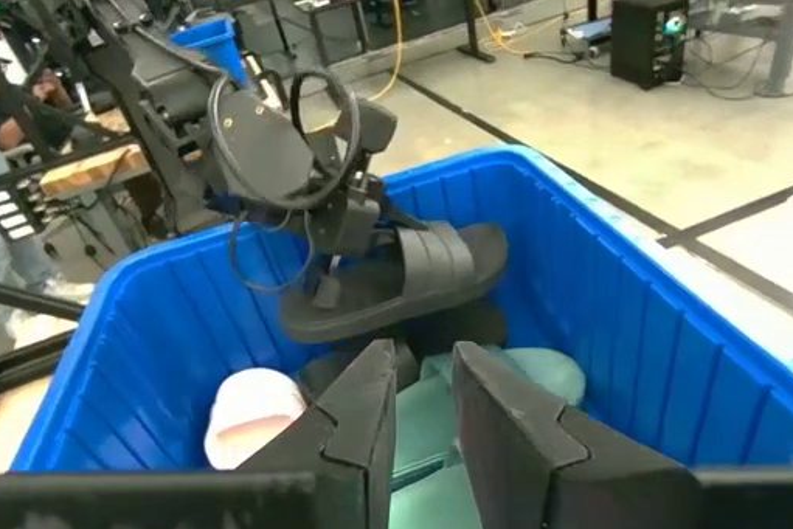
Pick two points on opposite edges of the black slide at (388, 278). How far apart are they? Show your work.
Physical size ≈ 21.7 cm
Edge pixels: (282, 311), (506, 243)
Apparent size = √((506 − 282)² + (311 − 243)²) = 234 px
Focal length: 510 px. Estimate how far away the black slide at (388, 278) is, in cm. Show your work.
Distance = focal length × physical size ÷ apparent size = 510 × 21.7 ÷ 234 = 47.3 cm
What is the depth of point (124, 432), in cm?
40.7
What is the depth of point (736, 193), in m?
2.137
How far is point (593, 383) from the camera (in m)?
0.467
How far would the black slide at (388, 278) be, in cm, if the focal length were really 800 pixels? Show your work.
Distance = focal length × physical size ÷ apparent size = 800 × 21.7 ÷ 234 = 74.2 cm
